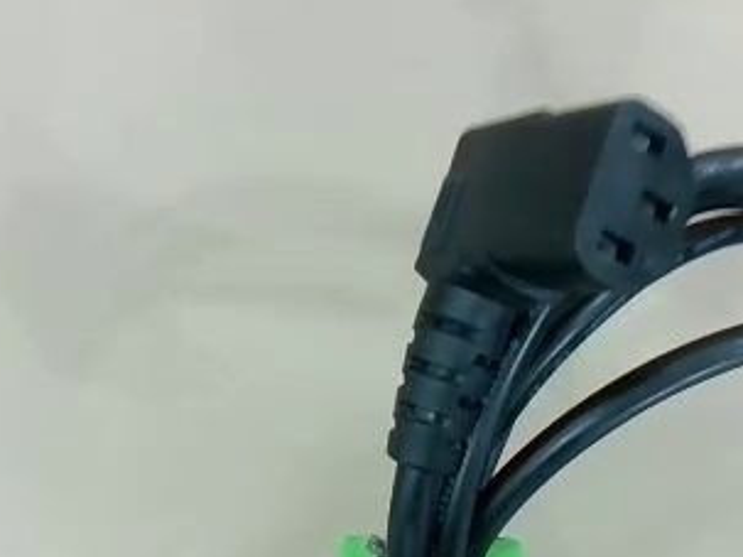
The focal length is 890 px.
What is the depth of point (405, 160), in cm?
25.5
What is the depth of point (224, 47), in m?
0.237
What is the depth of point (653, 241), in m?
0.111
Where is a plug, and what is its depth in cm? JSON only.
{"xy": [570, 202], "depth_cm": 10.7}
